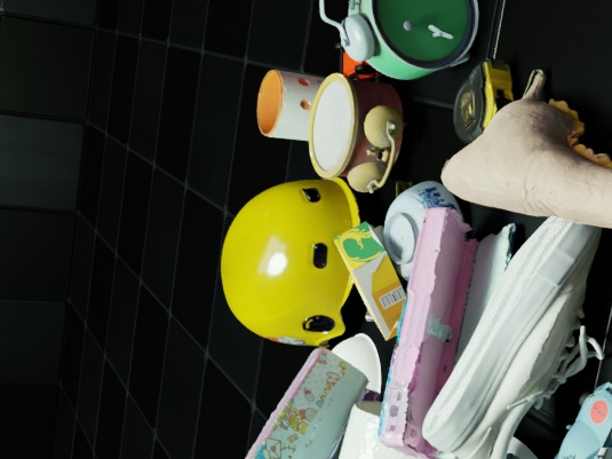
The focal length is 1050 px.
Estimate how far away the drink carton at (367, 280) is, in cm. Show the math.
Endpoints: (345, 231), (395, 336)
True size ≈ 12.6 cm
Size in the image = sqrt((395 - 345)^2 + (336 - 231)^2) = 116 px
Depth = focal length * true size / size in the image = 1050 * 12.6 / 116 = 114.1 cm
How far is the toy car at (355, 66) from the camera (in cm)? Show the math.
Endpoints: (339, 52), (381, 75)
True size ≈ 5.6 cm
Size in the image = sqrt((381 - 339)^2 + (75 - 52)^2) = 48 px
Depth = focal length * true size / size in the image = 1050 * 5.6 / 48 = 122.5 cm
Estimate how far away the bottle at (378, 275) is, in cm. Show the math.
Endpoints: (379, 225), (386, 308)
True size ≈ 9.5 cm
Size in the image = sqrt((386 - 379)^2 + (308 - 225)^2) = 83 px
Depth = focal length * true size / size in the image = 1050 * 9.5 / 83 = 120.2 cm
